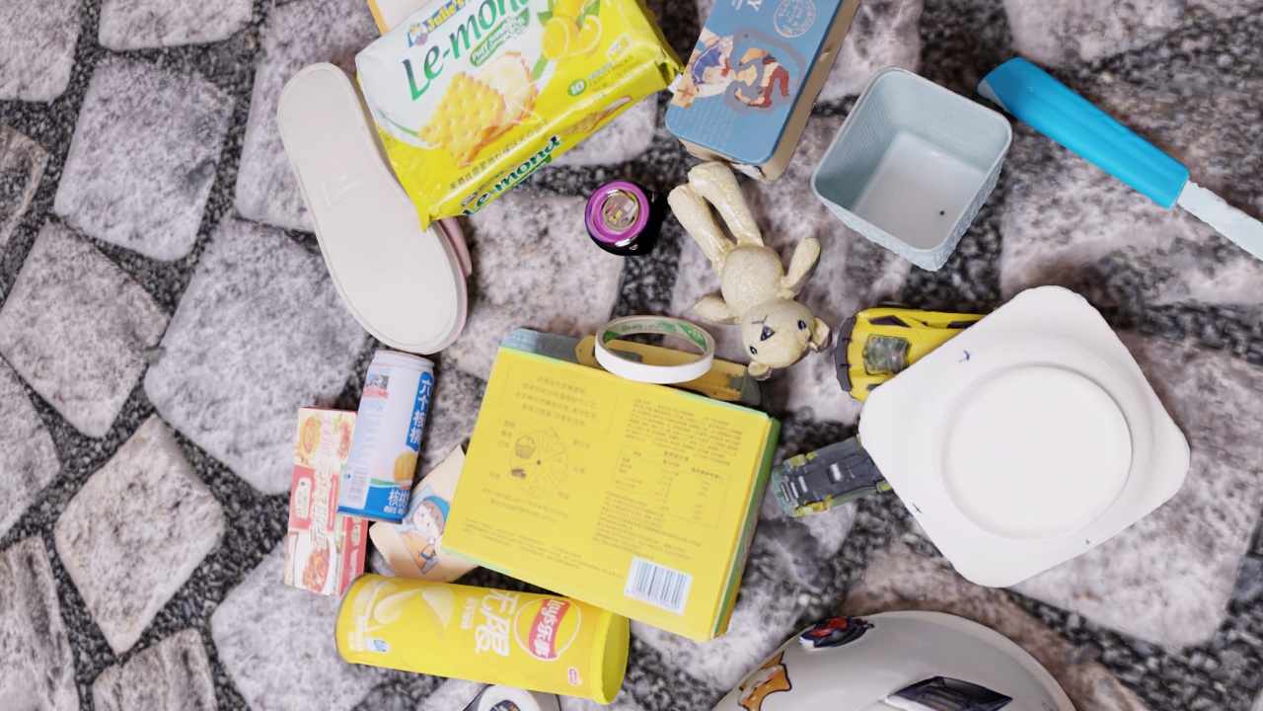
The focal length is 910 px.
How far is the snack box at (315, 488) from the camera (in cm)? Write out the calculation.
Edges: (339, 410), (322, 594)
Actual size across the view ≈ 15.7 cm
Size in pixels = √((339 − 322)² + (594 − 410)²) = 185 px
Distance from the camera = focal length × actual size ÷ size in pixels = 910 × 15.7 ÷ 185 = 77.2 cm
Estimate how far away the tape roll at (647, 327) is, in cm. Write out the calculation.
Edges: (594, 341), (714, 356)
Actual size across the view ≈ 8.6 cm
Size in pixels = √((714 − 594)² + (356 − 341)²) = 121 px
Distance from the camera = focal length × actual size ÷ size in pixels = 910 × 8.6 ÷ 121 = 64.7 cm
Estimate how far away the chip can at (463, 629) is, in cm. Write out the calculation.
Edges: (338, 611), (627, 657)
Actual size across the view ≈ 21.9 cm
Size in pixels = √((627 − 338)² + (657 − 611)²) = 293 px
Distance from the camera = focal length × actual size ÷ size in pixels = 910 × 21.9 ÷ 293 = 68.0 cm
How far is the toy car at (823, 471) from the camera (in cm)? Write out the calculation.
Edges: (774, 493), (874, 462)
Actual size across the view ≈ 7.2 cm
Size in pixels = √((874 − 774)² + (493 − 462)²) = 105 px
Distance from the camera = focal length × actual size ÷ size in pixels = 910 × 7.2 ÷ 105 = 62.4 cm
